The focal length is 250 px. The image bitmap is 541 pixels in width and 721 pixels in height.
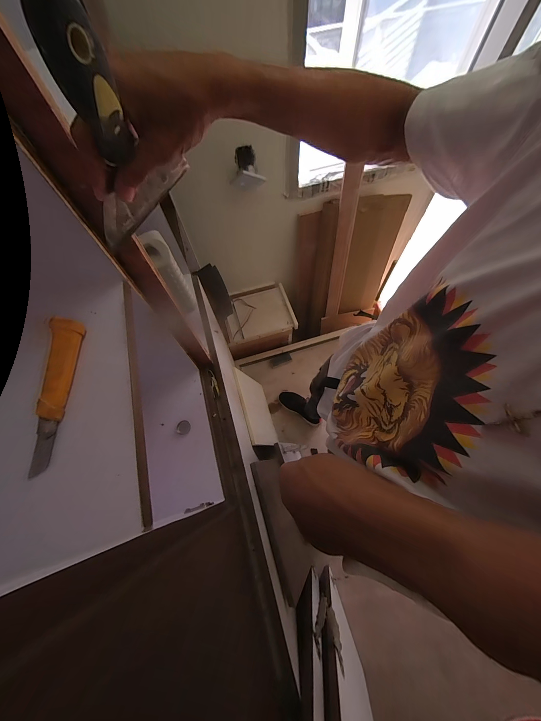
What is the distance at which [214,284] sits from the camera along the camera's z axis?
1351 millimetres

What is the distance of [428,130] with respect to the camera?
24.4 cm

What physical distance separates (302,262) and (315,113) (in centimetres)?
120.5

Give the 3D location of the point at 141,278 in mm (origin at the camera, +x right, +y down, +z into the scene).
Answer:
(-207, -132, 409)

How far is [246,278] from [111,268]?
1178 mm

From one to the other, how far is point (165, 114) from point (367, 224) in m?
1.225

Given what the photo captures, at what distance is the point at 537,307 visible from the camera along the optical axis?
5.75 inches

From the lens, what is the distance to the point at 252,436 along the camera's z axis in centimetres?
104.1

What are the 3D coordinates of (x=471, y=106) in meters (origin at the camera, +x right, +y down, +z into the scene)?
(0.168, -0.211, 0.212)

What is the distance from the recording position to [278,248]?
1.344 m

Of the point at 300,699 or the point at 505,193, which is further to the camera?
the point at 300,699

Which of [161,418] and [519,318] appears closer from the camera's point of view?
[519,318]

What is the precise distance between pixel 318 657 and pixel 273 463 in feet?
1.456

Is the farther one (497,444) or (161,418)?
(161,418)

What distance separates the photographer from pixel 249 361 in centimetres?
145.6

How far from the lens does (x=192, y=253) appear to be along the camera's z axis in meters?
1.259

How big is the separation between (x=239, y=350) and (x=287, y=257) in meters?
0.575

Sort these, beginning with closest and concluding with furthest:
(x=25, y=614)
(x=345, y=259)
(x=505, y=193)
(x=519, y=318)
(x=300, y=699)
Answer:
(x=25, y=614) < (x=519, y=318) < (x=505, y=193) < (x=300, y=699) < (x=345, y=259)

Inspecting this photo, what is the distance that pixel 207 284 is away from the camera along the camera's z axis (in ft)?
4.366

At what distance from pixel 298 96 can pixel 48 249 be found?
326mm

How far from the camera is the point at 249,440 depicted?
101.1 centimetres

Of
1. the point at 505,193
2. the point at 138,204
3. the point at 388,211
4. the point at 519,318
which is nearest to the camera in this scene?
the point at 519,318

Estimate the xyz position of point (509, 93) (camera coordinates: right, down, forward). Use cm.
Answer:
(17.9, -20.0, 19.1)
